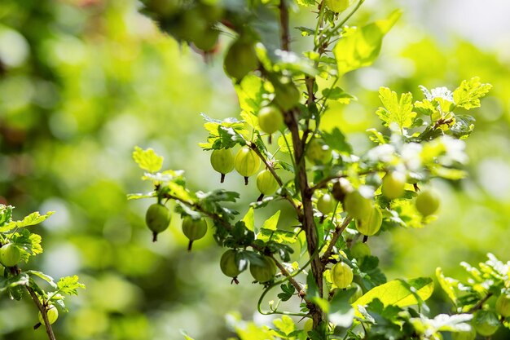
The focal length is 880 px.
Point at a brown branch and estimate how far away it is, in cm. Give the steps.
Position in the image: (335, 239)
Opposite edges: (323, 263), (348, 216)
Apparent size = sqrt((348 - 323)^2 + (263 - 216)^2) = 53 px
Physical size ≈ 3.2 cm
Distance = focal length * physical size / apparent size = 880 * 3.2 / 53 = 53.1 cm
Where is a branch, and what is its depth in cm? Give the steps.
Position in the image: (277, 179)
Opposite edges: (252, 143), (301, 218)
Apparent size = sqrt((301 - 252)^2 + (218 - 143)^2) = 90 px
Physical size ≈ 5.5 cm
Distance = focal length * physical size / apparent size = 880 * 5.5 / 90 = 53.8 cm
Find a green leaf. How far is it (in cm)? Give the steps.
Position in the image: (399, 293)
Opposite edges: (353, 303), (433, 286)
Apparent size = sqrt((433 - 353)^2 + (303 - 286)^2) = 82 px
Physical size ≈ 4.8 cm
Distance = focal length * physical size / apparent size = 880 * 4.8 / 82 = 51.5 cm
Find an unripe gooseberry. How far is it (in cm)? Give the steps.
Position in the image: (240, 59)
Opposite edges: (234, 77), (247, 39)
Apparent size = sqrt((247 - 234)^2 + (77 - 39)^2) = 40 px
Physical size ≈ 2.0 cm
Distance = focal length * physical size / apparent size = 880 * 2.0 / 40 = 44.0 cm
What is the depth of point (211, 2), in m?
0.435
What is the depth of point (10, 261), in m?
0.519
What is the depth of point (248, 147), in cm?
53.1
